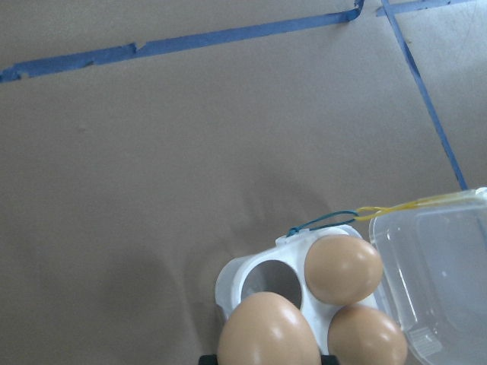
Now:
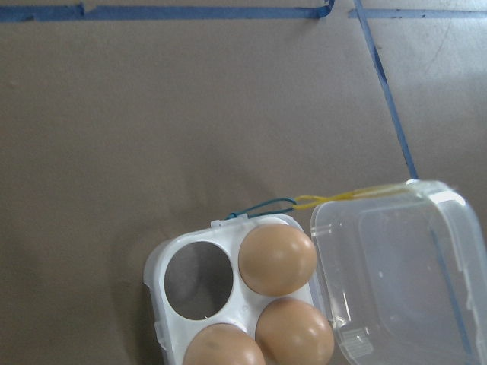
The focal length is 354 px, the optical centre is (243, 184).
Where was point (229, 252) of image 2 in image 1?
[295, 266]
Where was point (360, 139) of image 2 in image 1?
[400, 137]
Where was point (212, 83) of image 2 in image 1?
[257, 101]
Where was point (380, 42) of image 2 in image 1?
[409, 36]
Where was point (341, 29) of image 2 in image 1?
[371, 28]
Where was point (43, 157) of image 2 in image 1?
[117, 194]
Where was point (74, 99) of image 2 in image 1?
[136, 134]
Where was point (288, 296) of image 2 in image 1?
[356, 303]
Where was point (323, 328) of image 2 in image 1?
[395, 332]
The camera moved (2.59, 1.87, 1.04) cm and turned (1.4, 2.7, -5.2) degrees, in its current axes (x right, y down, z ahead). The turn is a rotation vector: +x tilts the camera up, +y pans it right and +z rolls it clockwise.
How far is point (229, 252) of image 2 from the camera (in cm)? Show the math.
Same point in image 1: (295, 266)
Lens distortion: small
With the camera's turn undone = (295, 266) rotated by (-1.4, -2.7, 5.2) degrees = (270, 278)
Parallax in x = 270 - 229 = 41 px
Pixels from centre = 270 - 243 = 27 px
Depth = (focal length * move right - pixels from centre * move ahead) / parallax = (354 * 2.59 - 27 * 1.04) / 41 = (916.86 - 28.08) / 41 = 888.78 / 41 = 21.7 cm
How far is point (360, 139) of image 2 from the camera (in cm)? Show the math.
Same point in image 1: (400, 137)
Lens distortion: small
With the camera's turn undone = (400, 137) rotated by (-1.4, -2.7, 5.2) degrees = (383, 160)
Parallax in x = 383 - 360 = 23 px
Pixels from centre = 383 - 243 = 140 px
Depth = (focal length * move right - pixels from centre * move ahead) / parallax = (354 * 2.59 - 140 * 1.04) / 23 = (916.86 - 145.6) / 23 = 771.26 / 23 = 33.5 cm
